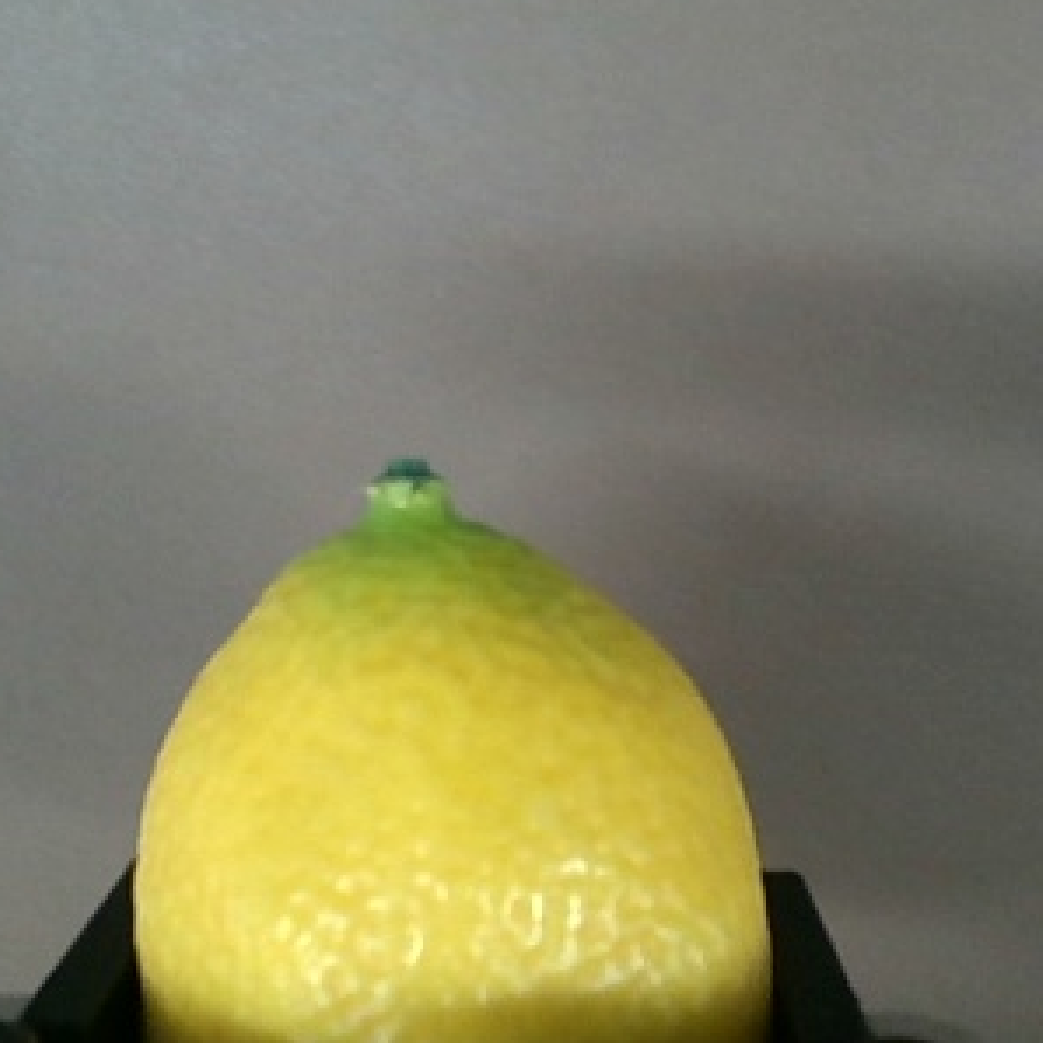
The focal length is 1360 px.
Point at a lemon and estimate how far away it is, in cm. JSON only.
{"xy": [453, 925], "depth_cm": 11.0}
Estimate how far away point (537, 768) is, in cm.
11.7
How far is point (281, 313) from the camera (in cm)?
26.7
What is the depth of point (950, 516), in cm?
26.9
